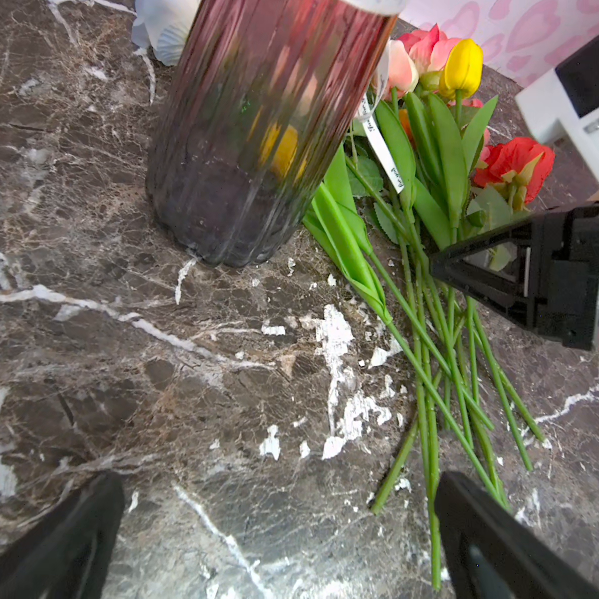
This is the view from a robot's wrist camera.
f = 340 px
| the red rose distance to camera | 38.0cm. |
| the yellow tulip at pixel (463, 65) width | 3.2cm. |
| the yellow tulip at pixel (463, 65) distance to camera | 30.0cm. |
